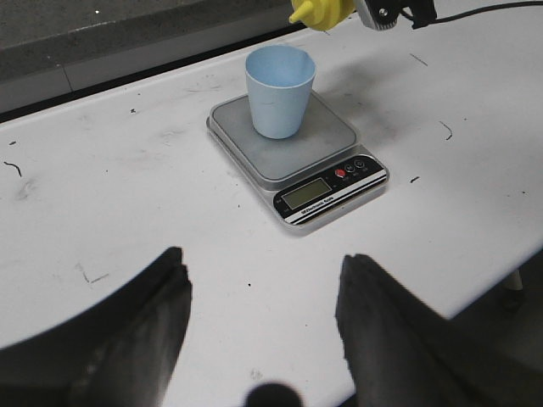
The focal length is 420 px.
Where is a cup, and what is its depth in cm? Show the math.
Position in the image: (280, 71)
Opposite edges: (280, 45), (280, 138)
Apparent size = 138 - 45 = 93 px
Real size ≈ 10.1 cm
Distance from the camera = focal length · real size / apparent size = 420 · 10.1 / 93 = 45.6 cm
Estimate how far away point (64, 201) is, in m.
0.46
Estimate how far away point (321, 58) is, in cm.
66.1
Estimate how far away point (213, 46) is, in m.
0.64
